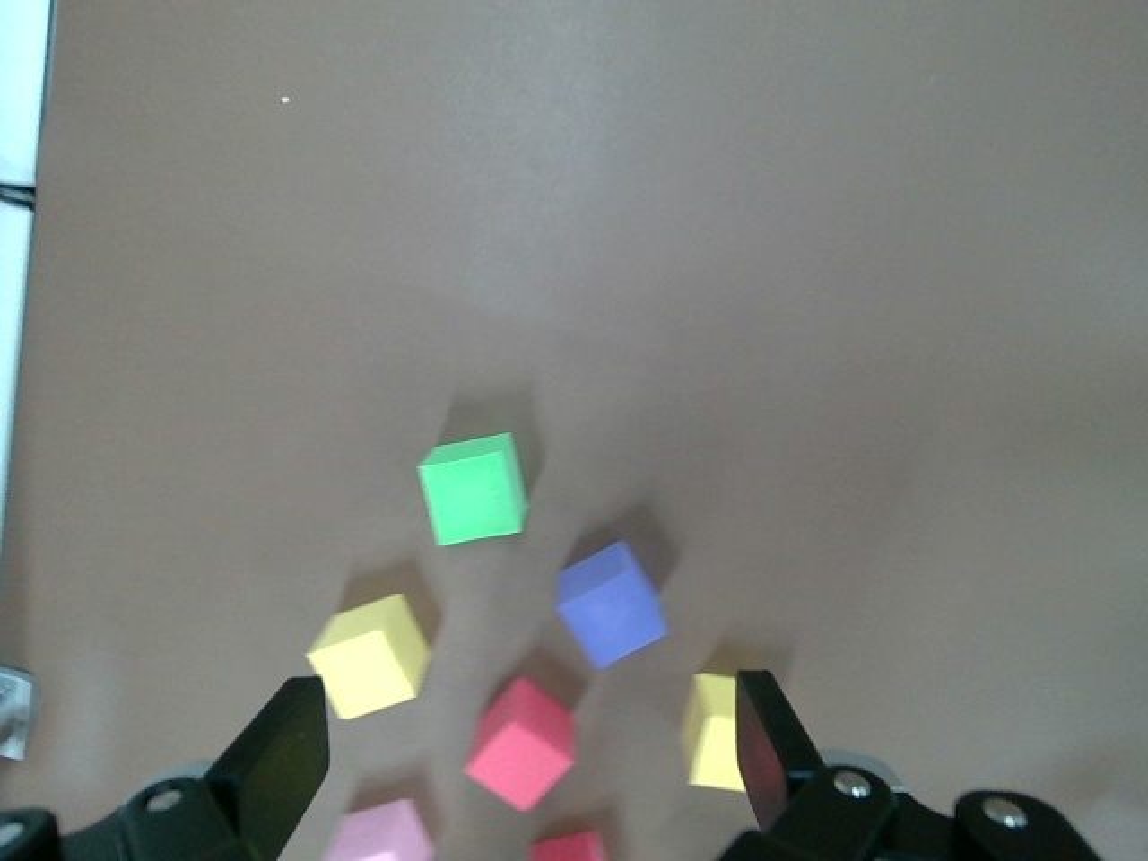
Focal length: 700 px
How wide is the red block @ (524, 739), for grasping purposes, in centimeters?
Maybe 8.1 centimeters.
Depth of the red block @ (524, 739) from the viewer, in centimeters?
Estimated at 53.2 centimeters.
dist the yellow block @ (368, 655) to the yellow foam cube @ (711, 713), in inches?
Roughly 10.4 inches in a straight line.
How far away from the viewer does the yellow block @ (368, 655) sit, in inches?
Maybe 20.3 inches.
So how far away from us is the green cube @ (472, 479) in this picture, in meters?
Roughly 0.486 meters from the viewpoint.
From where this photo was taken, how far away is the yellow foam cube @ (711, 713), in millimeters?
Depth: 533 millimeters.
